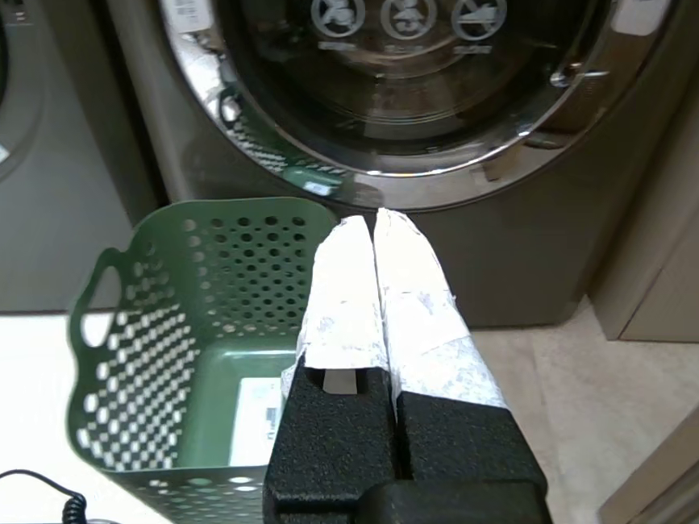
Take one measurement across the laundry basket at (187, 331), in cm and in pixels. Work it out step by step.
True span: about 38.7 cm
Opposite edges: (146, 503), (219, 200)
Span in pixels = sqrt((219 - 146)^2 + (503 - 200)^2) = 312 px
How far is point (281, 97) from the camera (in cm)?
62.5
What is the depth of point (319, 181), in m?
0.69
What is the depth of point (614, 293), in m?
0.86
